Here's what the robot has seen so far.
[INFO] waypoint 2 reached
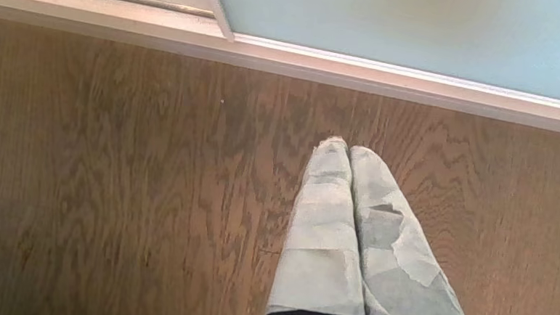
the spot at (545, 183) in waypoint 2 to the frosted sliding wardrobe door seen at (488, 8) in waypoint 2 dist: 30.6 centimetres
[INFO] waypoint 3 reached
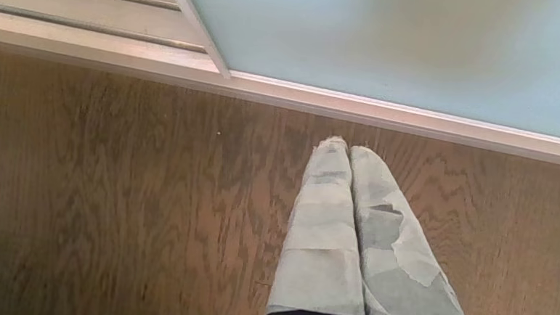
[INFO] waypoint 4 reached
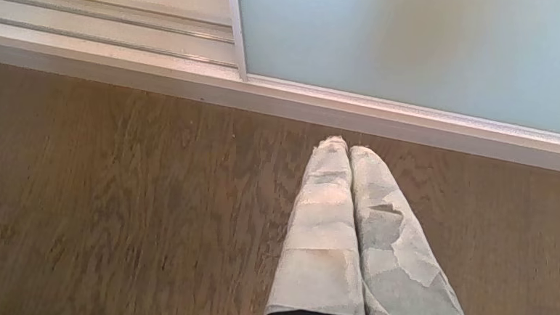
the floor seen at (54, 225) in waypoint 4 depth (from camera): 66.1 centimetres
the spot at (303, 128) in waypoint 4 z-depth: 71.5 centimetres
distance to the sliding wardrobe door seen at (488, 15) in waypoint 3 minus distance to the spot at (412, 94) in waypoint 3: -17.3 centimetres
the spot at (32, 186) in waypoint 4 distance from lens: 68.0 centimetres
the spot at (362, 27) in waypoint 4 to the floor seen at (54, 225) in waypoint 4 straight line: 49.0 centimetres
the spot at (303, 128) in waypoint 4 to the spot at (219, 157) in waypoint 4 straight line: 13.4 centimetres
